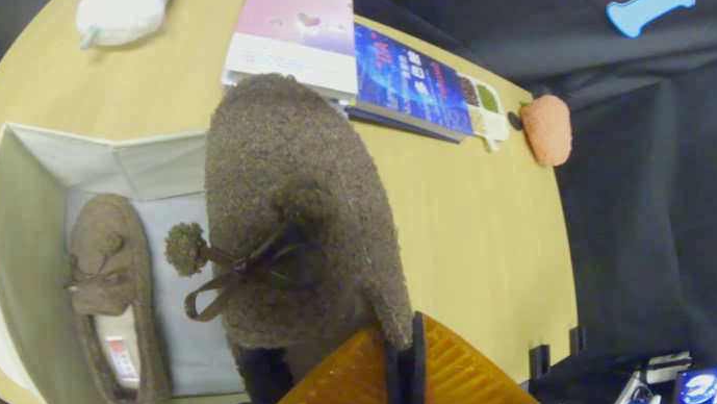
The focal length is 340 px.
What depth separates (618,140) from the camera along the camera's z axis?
0.950 metres

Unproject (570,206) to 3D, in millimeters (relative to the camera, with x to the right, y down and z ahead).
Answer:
(809, 25, 1131)

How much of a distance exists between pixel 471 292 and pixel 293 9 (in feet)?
1.774

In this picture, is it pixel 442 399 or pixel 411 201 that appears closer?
pixel 442 399

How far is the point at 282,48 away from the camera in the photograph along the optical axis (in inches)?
13.91

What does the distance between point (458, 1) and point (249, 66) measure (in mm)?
603

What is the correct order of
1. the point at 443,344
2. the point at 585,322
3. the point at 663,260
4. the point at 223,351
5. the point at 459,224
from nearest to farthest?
the point at 443,344
the point at 223,351
the point at 459,224
the point at 663,260
the point at 585,322

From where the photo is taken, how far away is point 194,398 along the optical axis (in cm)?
26.0

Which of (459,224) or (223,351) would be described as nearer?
(223,351)

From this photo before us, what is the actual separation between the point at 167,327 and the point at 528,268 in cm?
60.3

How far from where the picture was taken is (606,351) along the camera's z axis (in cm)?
99.7

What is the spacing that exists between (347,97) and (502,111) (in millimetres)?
472

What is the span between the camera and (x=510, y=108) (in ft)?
2.534

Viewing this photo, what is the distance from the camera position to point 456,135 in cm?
56.1

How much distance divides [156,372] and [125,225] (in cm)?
16.2

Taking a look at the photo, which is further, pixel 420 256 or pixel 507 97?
pixel 507 97

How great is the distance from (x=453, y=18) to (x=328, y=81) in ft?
1.821

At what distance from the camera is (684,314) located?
744mm

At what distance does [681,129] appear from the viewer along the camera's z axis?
29.64 inches

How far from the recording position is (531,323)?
21.56 inches

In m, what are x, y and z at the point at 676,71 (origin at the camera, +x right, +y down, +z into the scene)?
(1.088, -0.535, 0.709)

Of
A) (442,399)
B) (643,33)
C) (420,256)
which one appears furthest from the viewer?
(643,33)

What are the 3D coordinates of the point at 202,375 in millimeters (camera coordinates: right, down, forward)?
(-165, 196, 275)
